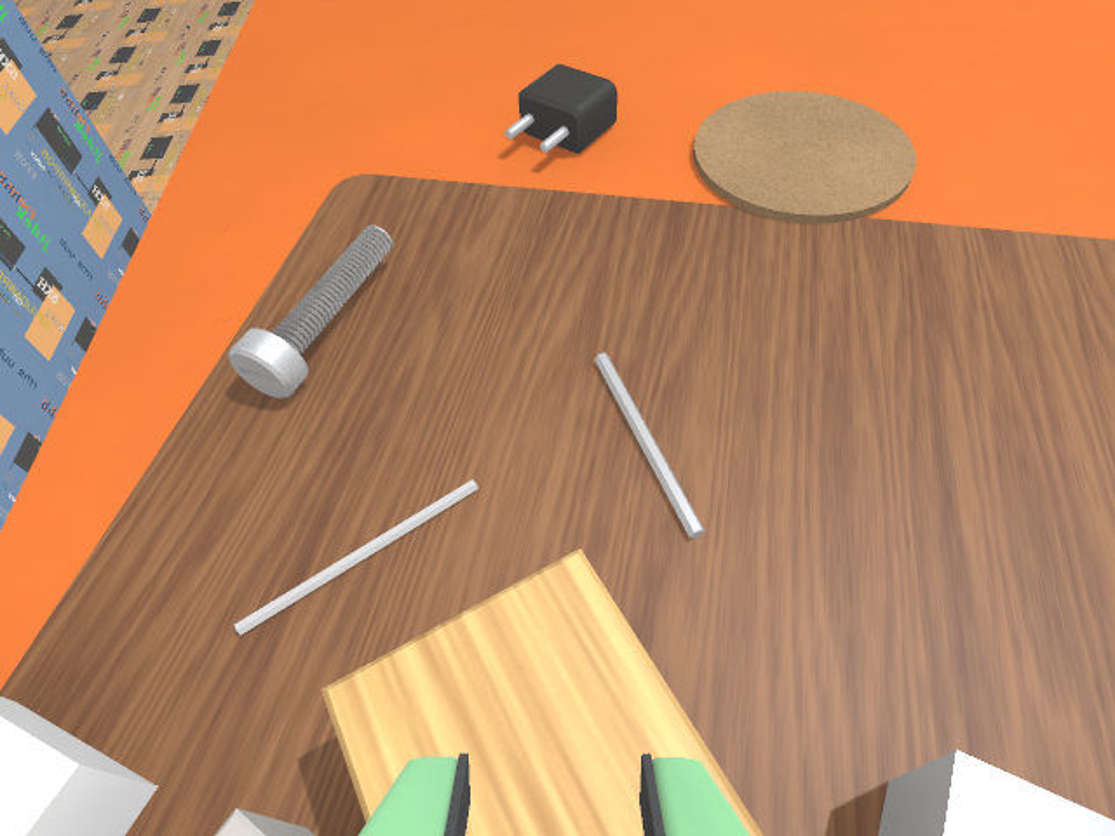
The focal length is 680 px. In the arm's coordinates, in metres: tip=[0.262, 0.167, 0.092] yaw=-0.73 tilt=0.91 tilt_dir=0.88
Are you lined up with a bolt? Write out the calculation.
Bolt: at (283, 349)
Spot straight below the gripper: (567, 813)
Offset right in the image ≈ -0.089 m
Offset up in the image ≈ 0.128 m
Image right, in the arm's axes = (cos(yaw), sin(yaw)) = (cos(-0.73), sin(-0.73)) = (0.745, -0.667)
Image up, in the arm's axes = (-sin(yaw), cos(yaw)) = (0.667, 0.745)
Move = offset right * image right + offset up * image up = -0.089 * (0.745, -0.667) + 0.128 * (0.667, 0.745) = (0.019, 0.155) m
New position = tip + move = (0.262, 0.167) + (0.019, 0.155) = (0.281, 0.322) m
Length of the move = sqrt(0.019^2 + 0.155^2) = 0.156 m
Lined up (within 0.02 m)? 0.156 >= 0.02, so no
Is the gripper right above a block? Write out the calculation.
Block: at (525, 711)
Spot straight below the gripper: (567, 813)
Offset right in the image ≈ -0.008 m
Offset up in the image ≈ 0.016 m
Image right, in the arm's axes = (cos(yaw), sin(yaw)) = (cos(-0.73), sin(-0.73)) = (0.745, -0.667)
Image up, in the arm's axes = (-sin(yaw), cos(yaw)) = (0.667, 0.745)
Move = offset right * image right + offset up * image up = -0.008 * (0.745, -0.667) + 0.016 * (0.667, 0.745) = (0.005, 0.017) m
New position = tip + move = (0.262, 0.167) + (0.005, 0.017) = (0.267, 0.184) m
Length of the move = sqrt(0.005^2 + 0.017^2) = 0.018 m
Lined up (within 0.02 m)? 0.018 < 0.02, so yes
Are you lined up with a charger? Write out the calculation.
Charger: at (567, 108)
Spot straight below the gripper: (567, 813)
Offset right in the image ≈ 0.001 m
Offset up in the image ≈ 0.260 m
Image right, in the arm's axes = (cos(yaw), sin(yaw)) = (cos(-0.73), sin(-0.73)) = (0.745, -0.667)
Image up, in the arm's axes = (-sin(yaw), cos(yaw)) = (0.667, 0.745)
Move = offset right * image right + offset up * image up = 0.001 * (0.745, -0.667) + 0.260 * (0.667, 0.745) = (0.174, 0.193) m
New position = tip + move = (0.262, 0.167) + (0.174, 0.193) = (0.436, 0.360) m
Length of the move = sqrt(0.174^2 + 0.193^2) = 0.260 m
Lined up (within 0.02 m)? 0.260 >= 0.02, so no
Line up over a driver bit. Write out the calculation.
Driver bit: at (354, 558)
Spot straight below the gripper: (567, 813)
Offset right in the image ≈ -0.059 m
Offset up in the image ≈ 0.065 m
Image right, in the arm's axes = (cos(yaw), sin(yaw)) = (cos(-0.73), sin(-0.73)) = (0.745, -0.667)
Image up, in the arm's axes = (-sin(yaw), cos(yaw)) = (0.667, 0.745)
Move = offset right * image right + offset up * image up = -0.059 * (0.745, -0.667) + 0.065 * (0.667, 0.745) = (-0.001, 0.088) m
New position = tip + move = (0.262, 0.167) + (-0.001, 0.088) = (0.261, 0.255) m
Length of the move = sqrt((-0.001)^2 + 0.088^2) = 0.088 m
Lined up before the move (within 0.02 m)? 0.088 >= 0.02, so no
